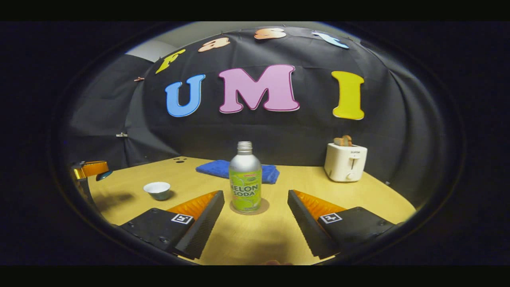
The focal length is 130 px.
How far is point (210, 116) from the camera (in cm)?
63.1
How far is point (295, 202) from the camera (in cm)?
12.2
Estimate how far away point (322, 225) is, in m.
0.07
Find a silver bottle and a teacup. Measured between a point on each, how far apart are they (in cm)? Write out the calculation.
Silver bottle: at (245, 181), depth ≈ 25.5 cm
Teacup: at (156, 189), depth ≈ 29.4 cm
Gap in the image plane ≈ 31.7 cm
Depth gap = 29.4 - 25.5 = 3.9 cm
Distance = √(gap in the image plane² + depth gap²) = √(31.7² + 3.9²) = 31.9 cm
